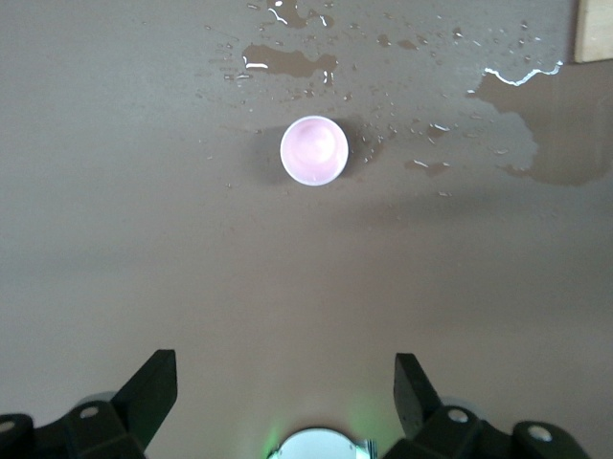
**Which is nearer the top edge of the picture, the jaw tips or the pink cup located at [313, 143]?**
the pink cup located at [313, 143]

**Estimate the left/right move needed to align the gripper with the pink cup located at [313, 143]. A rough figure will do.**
right: 15 mm

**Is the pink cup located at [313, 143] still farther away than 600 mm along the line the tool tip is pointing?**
no

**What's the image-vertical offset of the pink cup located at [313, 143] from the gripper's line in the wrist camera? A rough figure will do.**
up: 145 mm

